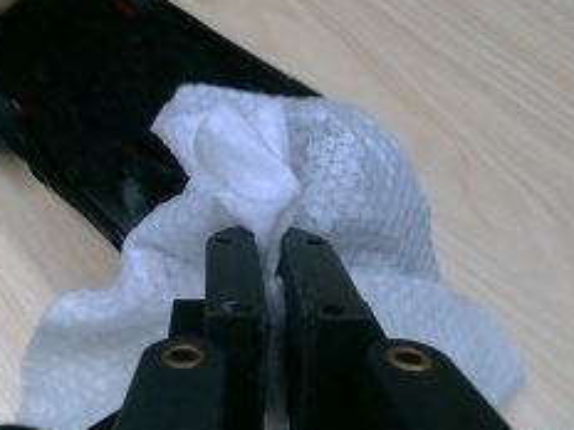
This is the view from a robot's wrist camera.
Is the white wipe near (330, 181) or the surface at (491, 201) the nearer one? the white wipe near (330, 181)
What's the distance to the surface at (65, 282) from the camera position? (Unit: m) 0.149 meters
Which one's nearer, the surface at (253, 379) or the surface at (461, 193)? the surface at (253, 379)
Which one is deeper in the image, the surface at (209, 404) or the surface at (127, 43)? the surface at (127, 43)
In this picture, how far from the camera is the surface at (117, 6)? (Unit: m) 0.175 meters
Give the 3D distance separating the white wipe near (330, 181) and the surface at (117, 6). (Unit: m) 0.116 meters
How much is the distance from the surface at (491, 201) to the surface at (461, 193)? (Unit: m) 0.009 meters
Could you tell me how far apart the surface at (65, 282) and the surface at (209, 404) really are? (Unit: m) 0.107 meters
